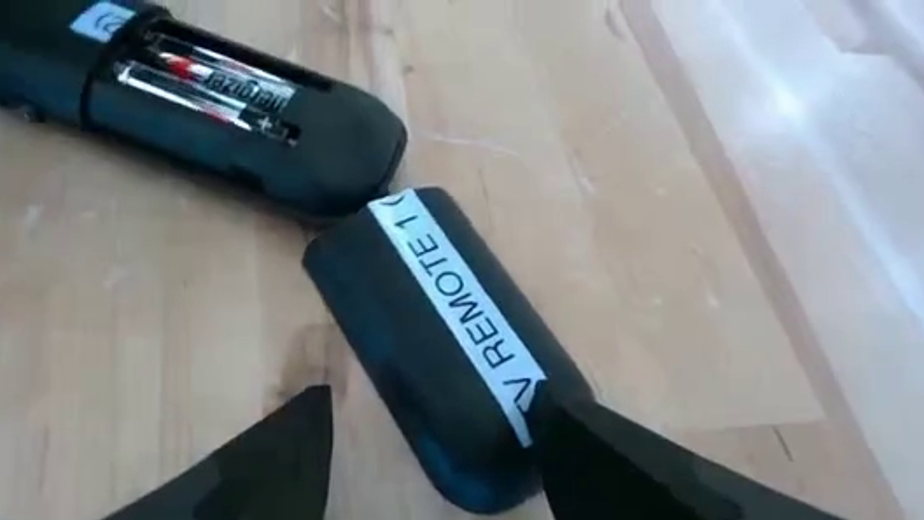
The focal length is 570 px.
<question>How much space is there between your fingertips and the black cover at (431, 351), in inches? Number only.</question>
<answer>0.5</answer>
